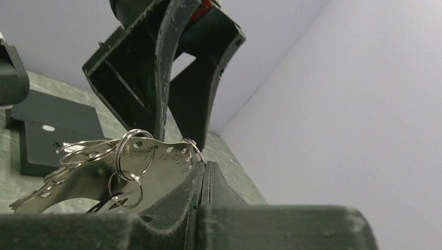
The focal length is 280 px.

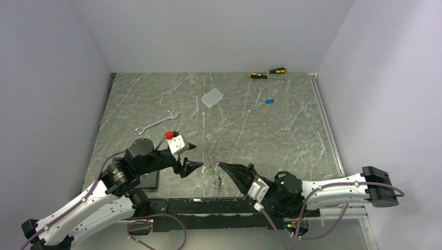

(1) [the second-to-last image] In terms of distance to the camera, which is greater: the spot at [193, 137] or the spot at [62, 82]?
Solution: spot at [62, 82]
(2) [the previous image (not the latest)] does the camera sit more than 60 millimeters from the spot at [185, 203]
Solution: Yes
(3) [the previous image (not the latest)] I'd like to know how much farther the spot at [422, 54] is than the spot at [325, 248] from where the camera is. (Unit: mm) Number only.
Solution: 673
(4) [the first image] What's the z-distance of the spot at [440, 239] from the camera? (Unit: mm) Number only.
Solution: 581
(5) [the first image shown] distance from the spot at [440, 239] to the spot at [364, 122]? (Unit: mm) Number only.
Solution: 311
